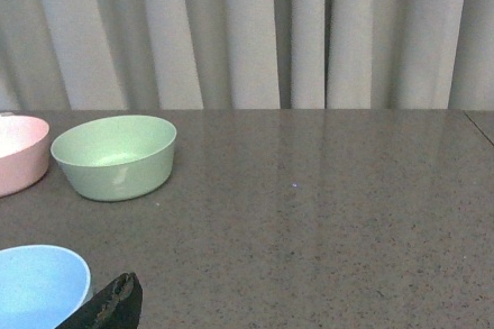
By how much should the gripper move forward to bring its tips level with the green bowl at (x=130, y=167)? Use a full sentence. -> Only counting the approach direction, the green bowl at (x=130, y=167) is forward of the fingertip plane by 27.7 cm.
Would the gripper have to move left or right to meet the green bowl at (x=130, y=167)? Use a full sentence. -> The green bowl at (x=130, y=167) lies to the gripper's left.
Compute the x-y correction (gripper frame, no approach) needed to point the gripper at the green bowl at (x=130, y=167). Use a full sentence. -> The sideways and vertical offset from the gripper's axis to the green bowl at (x=130, y=167) is 13.6 cm to the left and 12.0 cm down.
